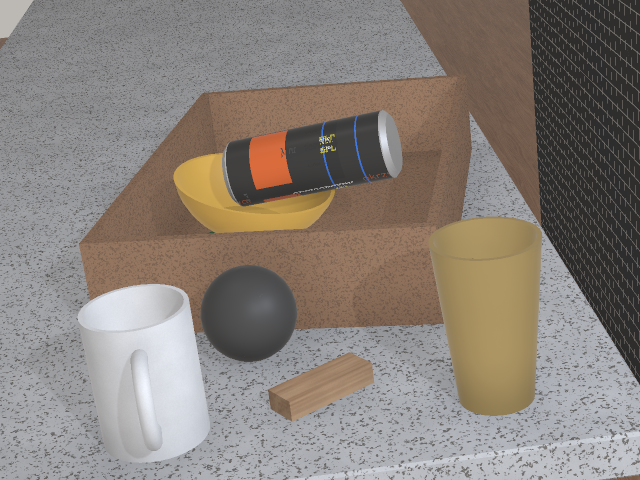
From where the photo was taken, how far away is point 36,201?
50.28 inches

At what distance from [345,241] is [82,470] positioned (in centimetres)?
24.3

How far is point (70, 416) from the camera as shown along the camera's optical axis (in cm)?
86.4

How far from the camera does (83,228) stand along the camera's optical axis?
119.2cm

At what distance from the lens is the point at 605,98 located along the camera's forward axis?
214.8 cm

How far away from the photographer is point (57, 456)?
0.818m

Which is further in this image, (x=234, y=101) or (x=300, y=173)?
(x=234, y=101)

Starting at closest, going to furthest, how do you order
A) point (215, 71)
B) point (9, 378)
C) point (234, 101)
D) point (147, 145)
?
point (9, 378) → point (234, 101) → point (147, 145) → point (215, 71)

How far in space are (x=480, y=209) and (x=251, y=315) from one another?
32.1cm

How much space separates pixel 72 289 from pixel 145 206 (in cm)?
9.0

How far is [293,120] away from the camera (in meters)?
1.280

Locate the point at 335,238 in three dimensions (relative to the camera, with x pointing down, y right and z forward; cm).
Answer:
(-0.1, 1.1, 91.3)

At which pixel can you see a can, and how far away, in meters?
[312,158], 0.996 meters

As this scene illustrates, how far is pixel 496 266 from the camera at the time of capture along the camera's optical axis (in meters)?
0.753

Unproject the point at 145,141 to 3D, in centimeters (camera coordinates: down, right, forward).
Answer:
(-10.7, -19.0, 142.0)

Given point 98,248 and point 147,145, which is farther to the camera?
point 147,145

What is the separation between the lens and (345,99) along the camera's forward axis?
1.263 meters

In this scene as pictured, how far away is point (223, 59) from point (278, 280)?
878 millimetres

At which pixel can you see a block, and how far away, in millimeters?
(320, 386), 832 millimeters
